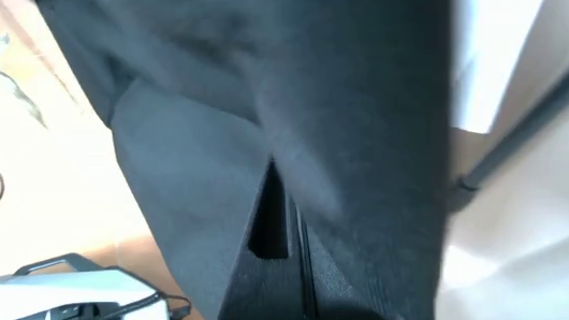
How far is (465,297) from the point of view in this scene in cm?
88.6

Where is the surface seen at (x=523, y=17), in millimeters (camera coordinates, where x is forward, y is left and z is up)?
(465, -317, 189)

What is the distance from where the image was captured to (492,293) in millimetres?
789

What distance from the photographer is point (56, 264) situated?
848 millimetres

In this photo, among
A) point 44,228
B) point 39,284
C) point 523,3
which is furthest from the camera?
point 44,228

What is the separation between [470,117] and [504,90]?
7.0cm

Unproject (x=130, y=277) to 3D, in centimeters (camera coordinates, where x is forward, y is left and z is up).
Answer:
(83.1, 38.1, -29.0)

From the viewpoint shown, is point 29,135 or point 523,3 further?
point 29,135

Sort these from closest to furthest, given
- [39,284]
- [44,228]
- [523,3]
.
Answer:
[523,3] → [39,284] → [44,228]

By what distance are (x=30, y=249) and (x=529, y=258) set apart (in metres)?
1.36

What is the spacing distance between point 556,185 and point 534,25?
252 millimetres

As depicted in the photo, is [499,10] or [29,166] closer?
[499,10]

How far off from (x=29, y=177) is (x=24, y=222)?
176 mm

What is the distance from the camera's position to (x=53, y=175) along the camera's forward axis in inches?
47.61

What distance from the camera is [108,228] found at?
113.5 centimetres

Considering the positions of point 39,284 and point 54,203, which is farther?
point 54,203

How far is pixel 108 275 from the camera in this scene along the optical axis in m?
0.83

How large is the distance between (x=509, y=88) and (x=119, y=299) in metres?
0.92

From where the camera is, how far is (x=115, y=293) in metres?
0.80

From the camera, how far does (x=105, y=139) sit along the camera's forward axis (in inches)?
51.37

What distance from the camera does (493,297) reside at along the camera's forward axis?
0.79 meters

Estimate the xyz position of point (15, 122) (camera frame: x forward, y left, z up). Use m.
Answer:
(1.303, 1.053, 0.145)

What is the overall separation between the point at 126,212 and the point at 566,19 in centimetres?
122.9
